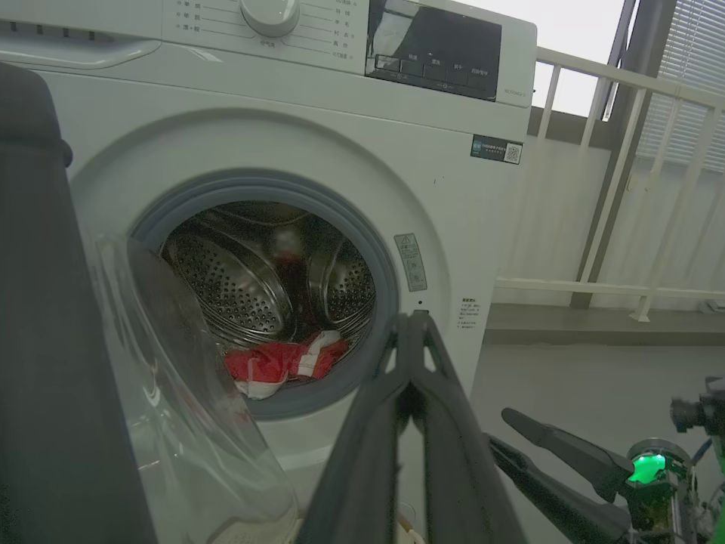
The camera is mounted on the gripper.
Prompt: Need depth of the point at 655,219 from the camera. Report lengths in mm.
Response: 1386 millimeters

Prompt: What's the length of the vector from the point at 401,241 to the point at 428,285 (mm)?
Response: 76 millimeters

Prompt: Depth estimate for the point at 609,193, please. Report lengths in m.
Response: 1.373 meters

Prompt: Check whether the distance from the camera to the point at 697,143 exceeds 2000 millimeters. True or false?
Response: false

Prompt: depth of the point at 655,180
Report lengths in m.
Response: 1.314 meters

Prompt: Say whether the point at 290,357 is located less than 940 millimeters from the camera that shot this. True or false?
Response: true

